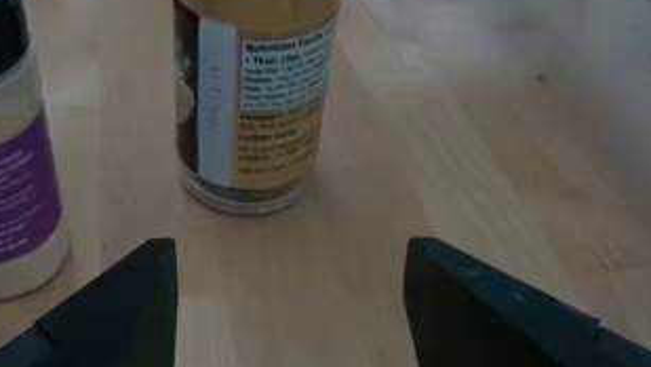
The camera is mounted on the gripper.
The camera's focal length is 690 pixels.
1. How far away from the viewer does point (513, 98) sit?
approximately 36.0 cm
2. How far away from the viewer does point (308, 211) sit?
approximately 28.2 cm
3. How far away from the viewer does point (57, 321) sit?
approximately 7.2 cm
4. How far away from the viewer does point (108, 365) sit?
approximately 6.5 cm
5. How far away from the viewer does point (601, 131) sit?
approximately 34.8 cm
6. How far away from the viewer does point (340, 125) sit?
approximately 32.7 cm
7. From where this photo was taken, how far away is point (215, 150)?
approximately 25.3 cm
8. What's the straight distance from point (601, 131) over to point (308, 211)?
approximately 15.7 cm
